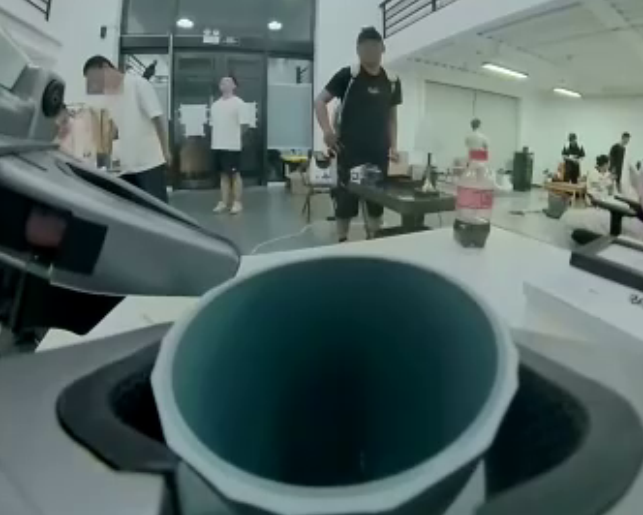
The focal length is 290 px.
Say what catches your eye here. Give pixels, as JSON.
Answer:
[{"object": "cup", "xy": [332, 376]}]

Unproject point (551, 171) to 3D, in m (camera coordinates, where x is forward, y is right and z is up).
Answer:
(4.842, 4.704, 1.541)

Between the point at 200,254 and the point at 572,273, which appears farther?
the point at 572,273

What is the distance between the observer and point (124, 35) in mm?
3469

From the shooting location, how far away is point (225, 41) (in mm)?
4056

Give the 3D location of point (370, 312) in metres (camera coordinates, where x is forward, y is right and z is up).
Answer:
(0.084, 0.014, -0.016)

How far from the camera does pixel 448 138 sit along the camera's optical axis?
5.41 metres

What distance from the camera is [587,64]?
2866mm

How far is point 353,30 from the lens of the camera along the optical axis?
434.8 centimetres

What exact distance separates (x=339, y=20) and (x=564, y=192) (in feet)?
17.79

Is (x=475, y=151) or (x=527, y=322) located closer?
(x=527, y=322)

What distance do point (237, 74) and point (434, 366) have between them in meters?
5.58

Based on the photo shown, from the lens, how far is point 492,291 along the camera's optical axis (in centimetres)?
32.3

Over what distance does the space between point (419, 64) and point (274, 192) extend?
12.174 feet

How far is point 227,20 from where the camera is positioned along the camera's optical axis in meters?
3.91

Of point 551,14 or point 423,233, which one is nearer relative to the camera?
point 423,233

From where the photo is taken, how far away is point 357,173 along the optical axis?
164.0cm

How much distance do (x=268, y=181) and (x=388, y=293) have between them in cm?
557.0
